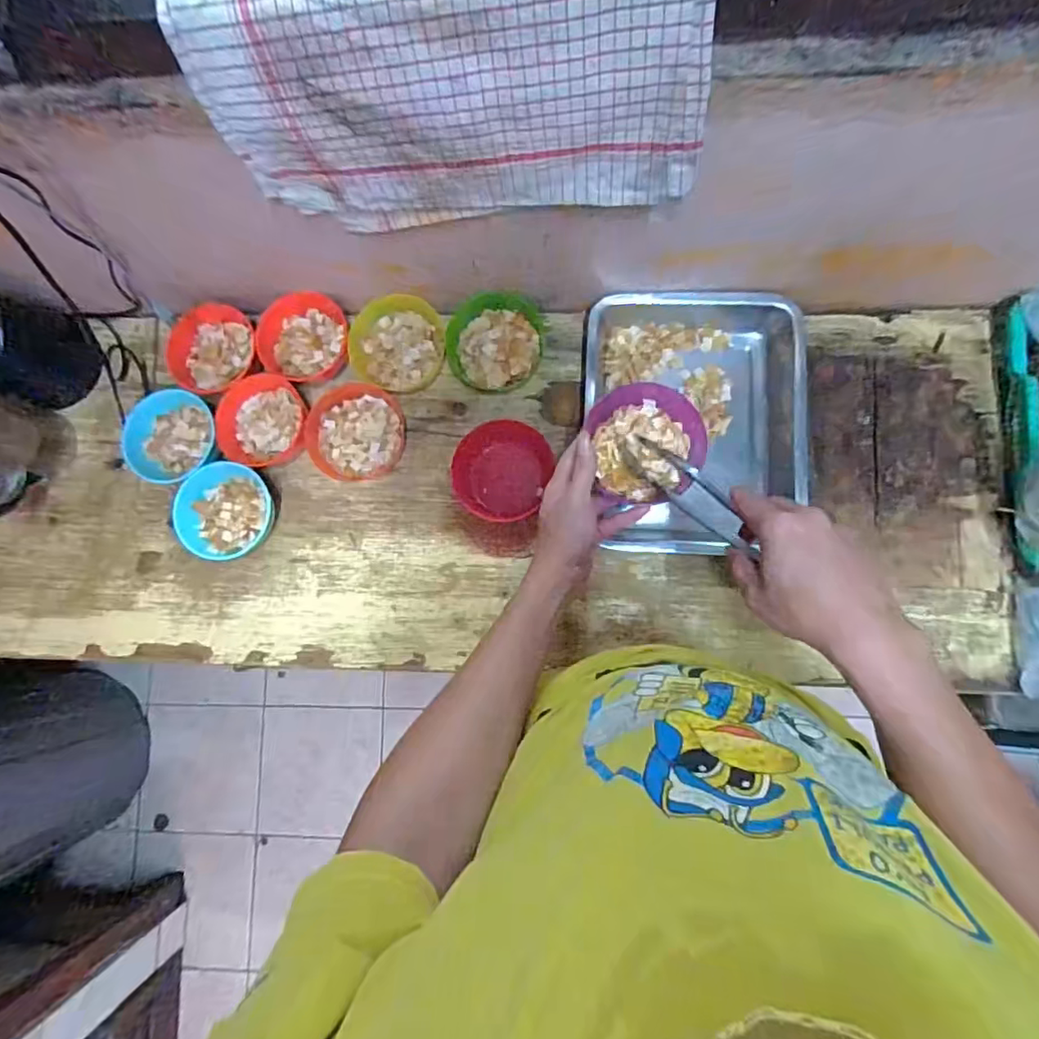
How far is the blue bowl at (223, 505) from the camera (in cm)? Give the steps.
Opposite edges: (170, 511), (277, 511)
Actual span ≈ 12.7 cm
Span in pixels = 277 − 170 = 107 px
Focal length ≈ 590 px
Distance from the camera = focal length × actual span / span in pixels = 590 × 12.7 / 107 = 70.0 cm
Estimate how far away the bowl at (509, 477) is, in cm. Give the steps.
Opposite edges: (449, 469), (554, 469)
Actual span ≈ 12.2 cm
Span in pixels = 554 − 449 = 105 px
Distance from the camera = focal length × actual span / span in pixels = 590 × 12.2 / 105 = 68.6 cm
